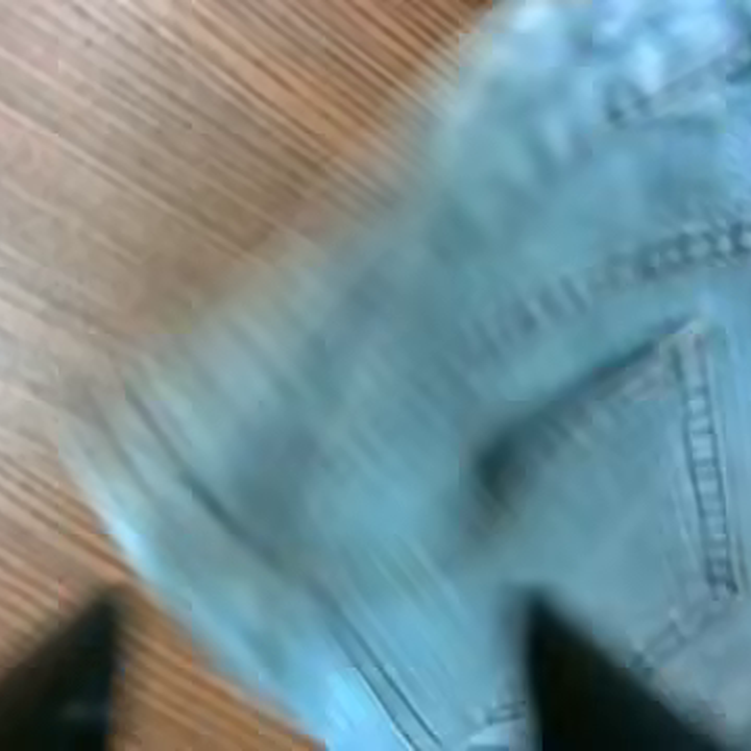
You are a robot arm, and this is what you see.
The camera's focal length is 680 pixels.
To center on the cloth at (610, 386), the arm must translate right.
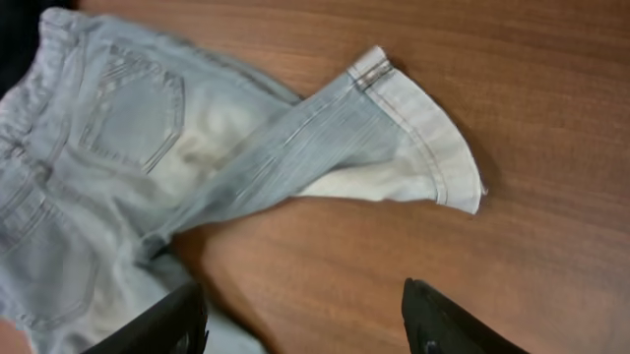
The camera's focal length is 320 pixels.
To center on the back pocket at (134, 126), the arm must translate left.
